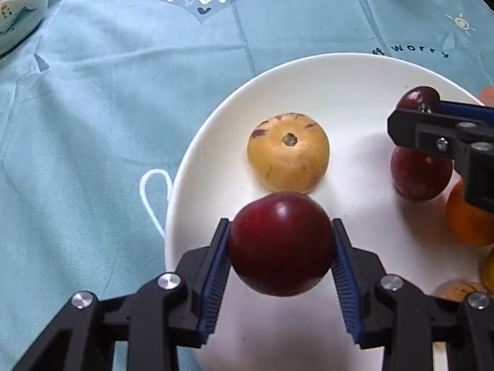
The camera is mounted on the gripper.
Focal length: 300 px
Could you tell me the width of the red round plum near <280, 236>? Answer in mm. approx. 39 mm
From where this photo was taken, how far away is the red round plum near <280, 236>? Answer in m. approx. 0.094 m
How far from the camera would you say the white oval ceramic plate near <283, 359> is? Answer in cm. approx. 12.0 cm
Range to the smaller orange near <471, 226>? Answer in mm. approx. 140 mm
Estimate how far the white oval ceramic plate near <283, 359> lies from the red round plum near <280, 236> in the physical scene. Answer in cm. approx. 8.0 cm
